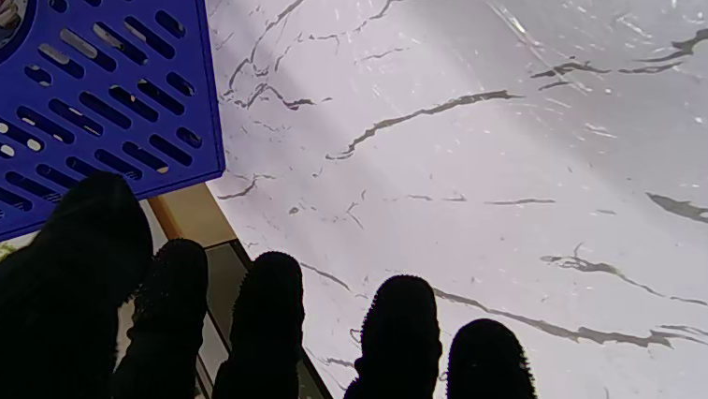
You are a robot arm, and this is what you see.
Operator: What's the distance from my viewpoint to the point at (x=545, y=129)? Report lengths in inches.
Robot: 7.7 in
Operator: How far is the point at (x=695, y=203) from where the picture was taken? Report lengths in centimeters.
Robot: 16.6 cm
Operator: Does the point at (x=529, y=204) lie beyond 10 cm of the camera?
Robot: yes
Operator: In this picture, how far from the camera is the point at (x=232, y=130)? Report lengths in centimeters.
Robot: 43.1 cm
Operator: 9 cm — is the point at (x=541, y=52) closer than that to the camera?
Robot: no
